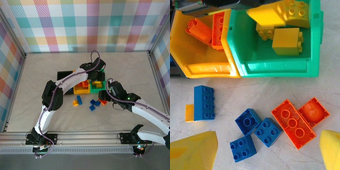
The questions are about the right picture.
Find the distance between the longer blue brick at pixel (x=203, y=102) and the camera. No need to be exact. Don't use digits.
twenty-five centimetres
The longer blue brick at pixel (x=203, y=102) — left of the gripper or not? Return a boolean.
true
